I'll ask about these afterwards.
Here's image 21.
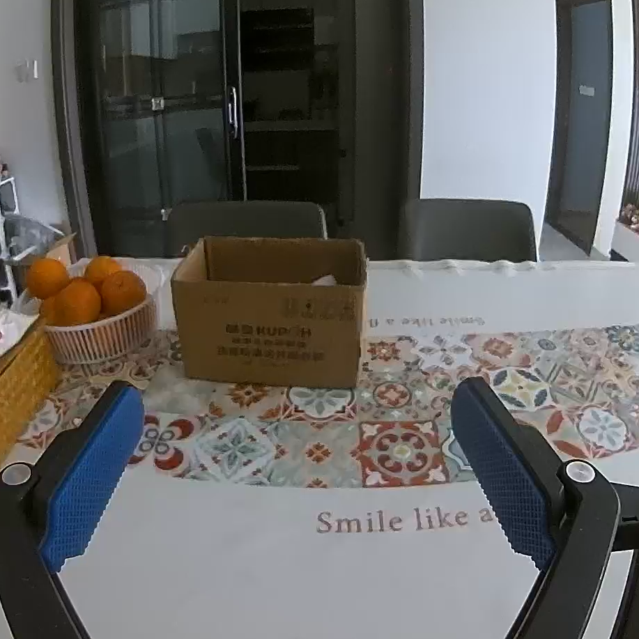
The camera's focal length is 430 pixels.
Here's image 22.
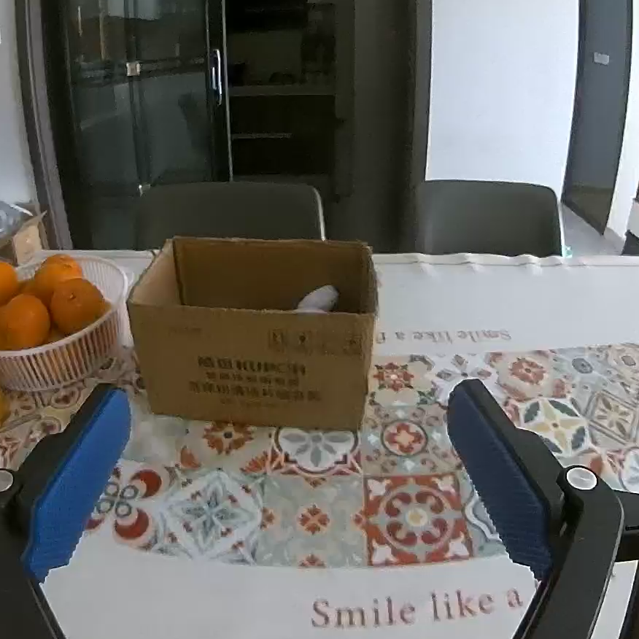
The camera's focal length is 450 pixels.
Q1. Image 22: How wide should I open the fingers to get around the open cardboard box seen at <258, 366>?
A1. around 0.224 meters

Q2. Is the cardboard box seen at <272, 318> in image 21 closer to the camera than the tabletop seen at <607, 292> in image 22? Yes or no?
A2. yes

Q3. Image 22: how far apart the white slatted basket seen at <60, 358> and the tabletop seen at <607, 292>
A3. around 0.868 meters

